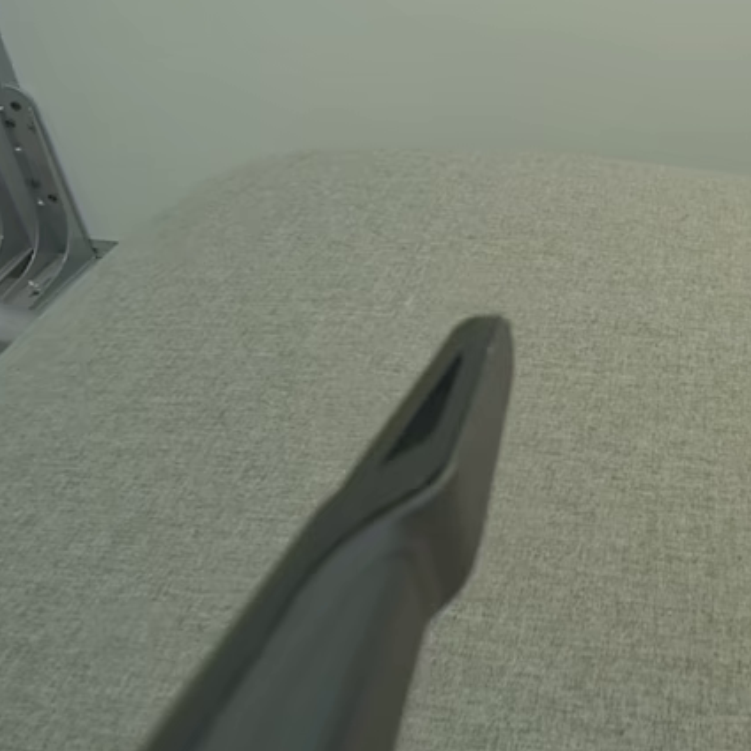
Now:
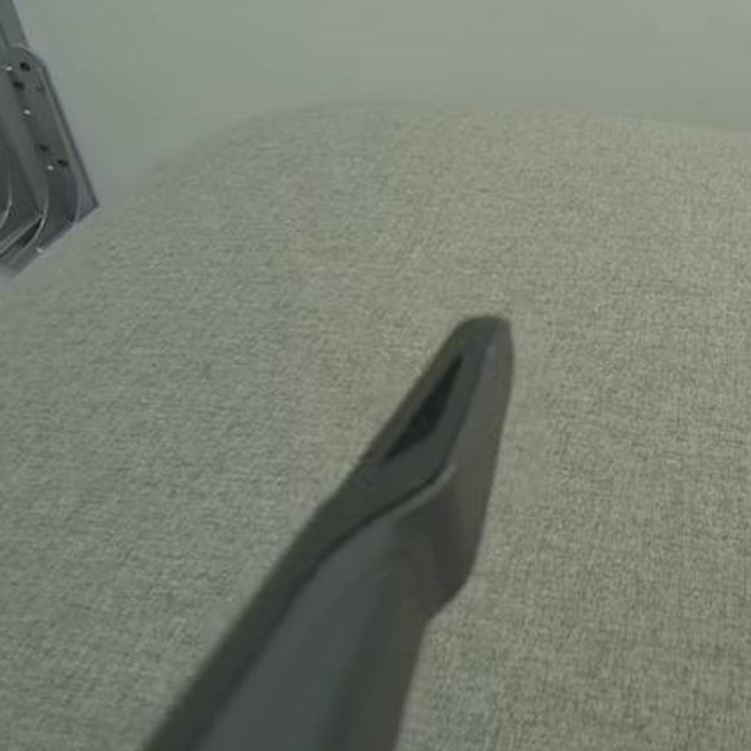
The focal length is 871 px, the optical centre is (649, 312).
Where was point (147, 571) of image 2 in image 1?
[178, 604]
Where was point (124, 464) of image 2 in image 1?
[151, 507]
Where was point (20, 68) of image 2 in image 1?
[10, 107]
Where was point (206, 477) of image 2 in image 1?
[226, 517]
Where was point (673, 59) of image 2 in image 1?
[647, 93]
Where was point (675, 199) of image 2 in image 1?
[649, 242]
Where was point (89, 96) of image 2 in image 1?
[79, 133]
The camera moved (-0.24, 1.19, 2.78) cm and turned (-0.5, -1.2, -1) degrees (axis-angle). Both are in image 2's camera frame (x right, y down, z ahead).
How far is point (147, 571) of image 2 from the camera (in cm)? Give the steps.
Match in image 1: (178, 604)
Lens distortion: small
Without the rotation = (178, 604) rotated by (0.5, 1.2, 1) degrees = (198, 584)
Parallax in x = 198 − 147 = 51 px
Pixels from centre = 198 − 649 = -451 px
Depth = (focal length × move right − pixels from centre × move ahead) / parallax = (871 × (-0.24) − (-451) × 2.78) / 51 = (-209.04 − (-1253.78)) / 51 = 1044.74 / 51 = 20.5 cm
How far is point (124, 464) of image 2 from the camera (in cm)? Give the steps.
Match in image 1: (151, 507)
Lens distortion: small
Without the rotation = (151, 507) rotated by (0.5, 1.2, 1) degrees = (173, 488)
Parallax in x = 173 − 124 = 49 px
Pixels from centre = 173 − 649 = -476 px
Depth = (focal length × move right − pixels from centre × move ahead) / parallax = (871 × (-0.24) − (-476) × 2.78) / 49 = (-209.04 − (-1323.28)) / 49 = 1114.24 / 49 = 22.7 cm
